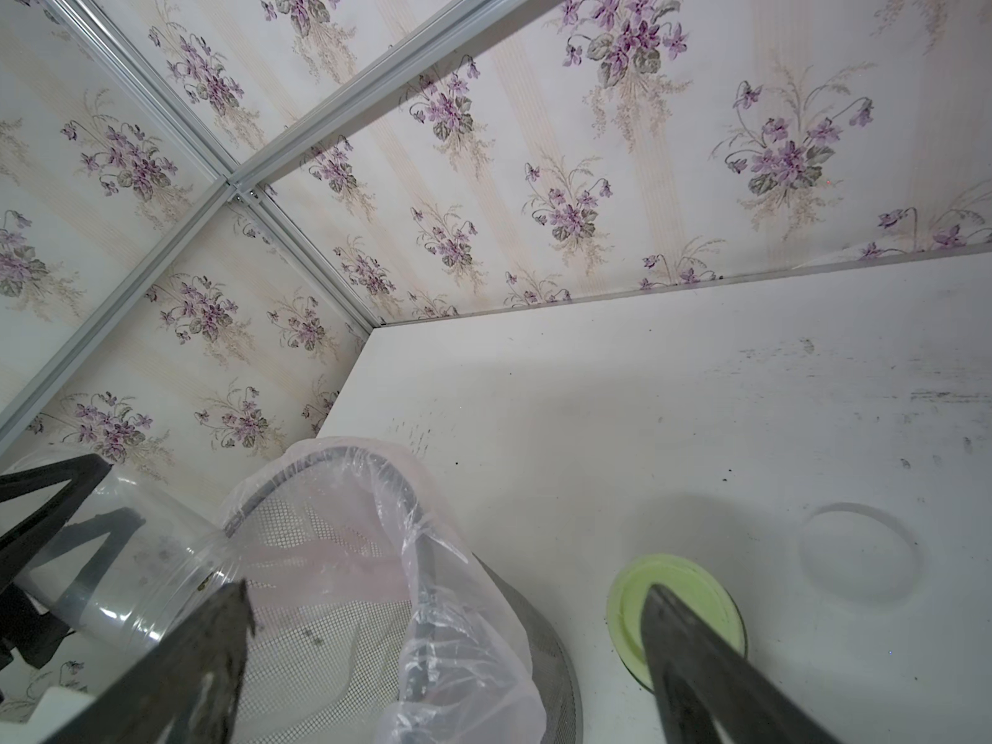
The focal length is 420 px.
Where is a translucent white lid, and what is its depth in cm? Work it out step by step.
Pixel: (859, 553)
Opposite edges: (850, 601), (869, 506)
Apparent span = sqrt((869 - 850)^2 + (601 - 506)^2) = 97 px
Actual span: about 7.3 cm
Depth = focal length * actual span / apparent span = 420 * 7.3 / 97 = 31.6 cm
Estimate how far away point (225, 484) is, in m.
0.757
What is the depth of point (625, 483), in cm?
45.2
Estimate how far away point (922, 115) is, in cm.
38.1
